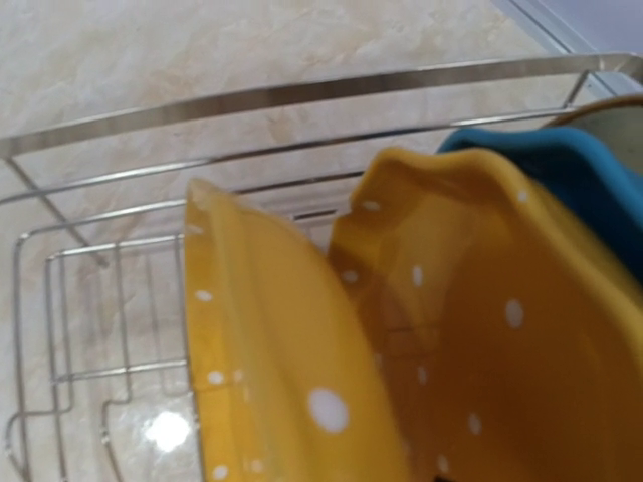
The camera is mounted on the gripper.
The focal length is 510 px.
Q1. Tell me the distance from the camera to the surface at (x=437, y=95).
(1) 304 millimetres (2) 615 millimetres
A1. (1)

Q2. What's the length of the vector from the surface at (x=437, y=95) to the surface at (x=289, y=128)?
(1) 22 millimetres (2) 46 millimetres (3) 93 millimetres
A2. (3)

Q3. Can you estimate how far the surface at (x=271, y=204) is from the surface at (x=507, y=336)?
(1) 179 millimetres (2) 286 millimetres (3) 112 millimetres (4) 458 millimetres
A3. (1)

Q4. Depth reading at the surface at (x=507, y=336)?
(1) 242 millimetres (2) 124 millimetres
A4. (2)

